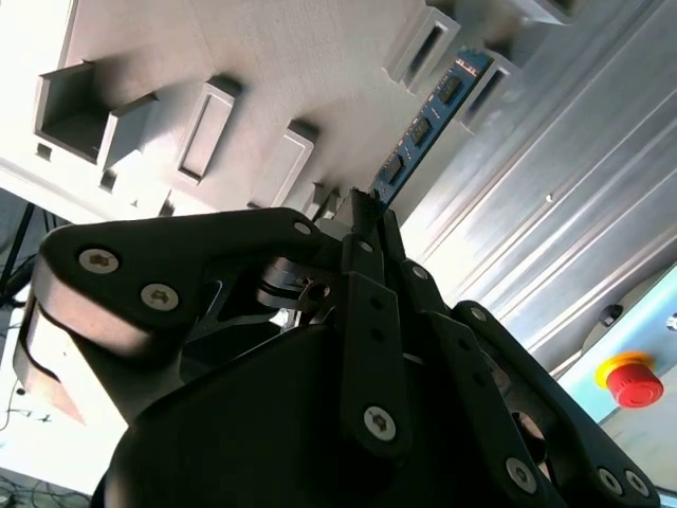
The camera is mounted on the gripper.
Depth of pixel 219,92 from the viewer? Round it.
21 cm.
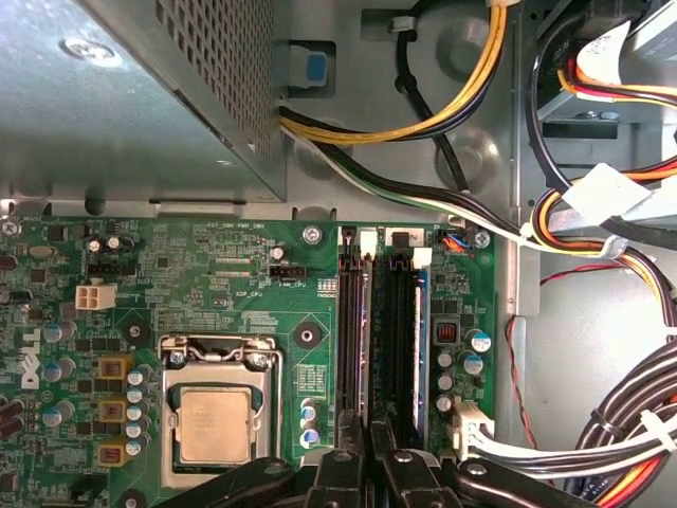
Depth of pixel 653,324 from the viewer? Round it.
19 cm.
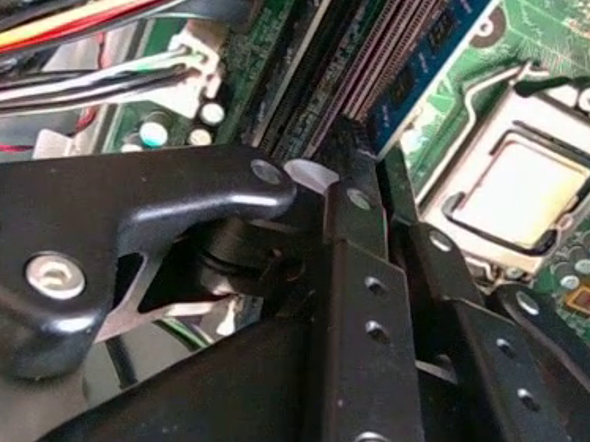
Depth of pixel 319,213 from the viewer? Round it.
12 cm.
